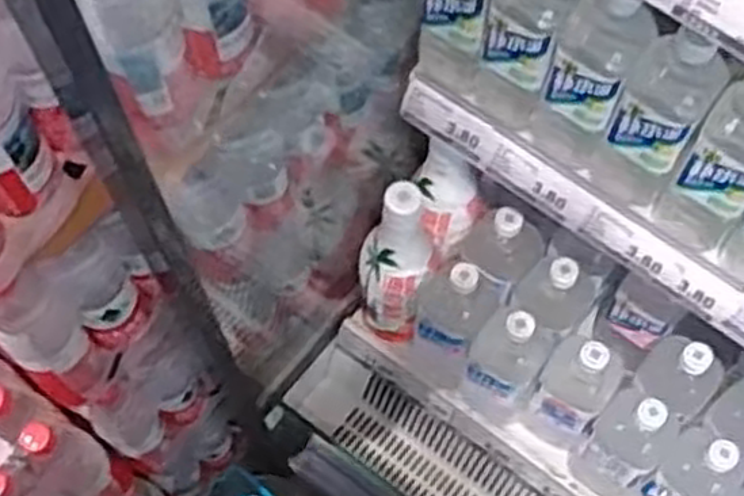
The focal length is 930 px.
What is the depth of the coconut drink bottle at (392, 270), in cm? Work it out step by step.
Edge pixels: (419, 189), (372, 332)
Physical size ≈ 17.0 cm
Size in the image = √((419 - 372)² + (332 - 189)²) = 151 px
Depth = focal length × physical size / size in the image = 930 × 17.0 / 151 = 104.7 cm
